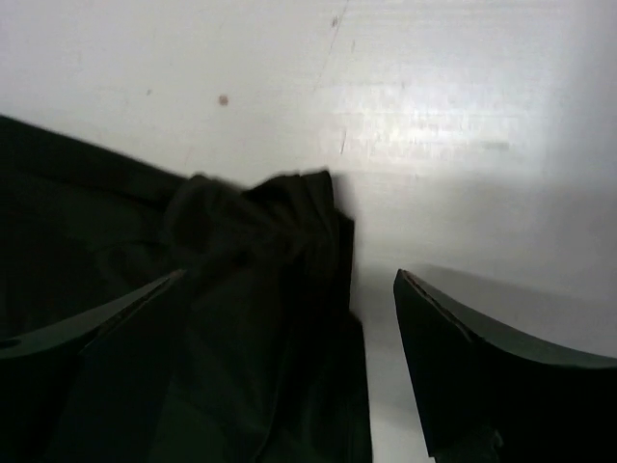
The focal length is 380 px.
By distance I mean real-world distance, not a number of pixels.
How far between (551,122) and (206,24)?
18.2 centimetres

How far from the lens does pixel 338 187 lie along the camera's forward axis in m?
0.194

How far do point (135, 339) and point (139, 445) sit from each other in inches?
1.23

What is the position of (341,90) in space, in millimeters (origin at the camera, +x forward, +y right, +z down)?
(186, 16, -73)

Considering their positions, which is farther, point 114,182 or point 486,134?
point 114,182

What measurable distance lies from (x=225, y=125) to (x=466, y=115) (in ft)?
0.418

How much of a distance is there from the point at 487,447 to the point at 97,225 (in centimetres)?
26.8

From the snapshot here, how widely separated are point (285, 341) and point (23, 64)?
276mm

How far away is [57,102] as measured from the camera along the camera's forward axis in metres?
0.265

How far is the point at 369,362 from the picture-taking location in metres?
0.201

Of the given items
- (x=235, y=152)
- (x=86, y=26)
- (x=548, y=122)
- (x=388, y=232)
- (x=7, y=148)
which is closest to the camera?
(x=548, y=122)

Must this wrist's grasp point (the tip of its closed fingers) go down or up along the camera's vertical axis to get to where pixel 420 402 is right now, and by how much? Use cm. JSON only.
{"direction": "down", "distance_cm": 3.5}

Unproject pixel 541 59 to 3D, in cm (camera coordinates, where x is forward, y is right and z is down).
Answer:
(15.2, 9.5, -7.2)

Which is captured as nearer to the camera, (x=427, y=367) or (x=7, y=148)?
(x=427, y=367)

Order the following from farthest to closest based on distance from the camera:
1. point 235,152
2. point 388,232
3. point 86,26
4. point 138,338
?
1. point 86,26
2. point 235,152
3. point 388,232
4. point 138,338

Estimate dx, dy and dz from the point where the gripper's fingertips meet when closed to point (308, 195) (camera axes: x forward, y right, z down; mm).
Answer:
(44, 6, -38)

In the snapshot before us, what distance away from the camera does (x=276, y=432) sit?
218 mm

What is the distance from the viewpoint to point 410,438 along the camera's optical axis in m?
0.199

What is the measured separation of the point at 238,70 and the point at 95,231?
15.3 centimetres

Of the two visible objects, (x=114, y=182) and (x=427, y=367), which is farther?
(x=114, y=182)

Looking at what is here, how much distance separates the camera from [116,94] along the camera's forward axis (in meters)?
0.243

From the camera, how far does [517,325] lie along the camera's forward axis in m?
0.171

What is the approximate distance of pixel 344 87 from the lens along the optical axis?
185 millimetres

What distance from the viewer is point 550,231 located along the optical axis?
16.0 centimetres

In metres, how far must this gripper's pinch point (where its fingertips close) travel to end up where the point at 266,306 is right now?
0.059

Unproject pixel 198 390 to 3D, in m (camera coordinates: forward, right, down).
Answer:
(0.234, -0.069, 0.095)

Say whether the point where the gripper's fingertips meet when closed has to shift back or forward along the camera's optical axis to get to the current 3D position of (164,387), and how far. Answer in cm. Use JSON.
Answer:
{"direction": "back", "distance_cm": 2.6}
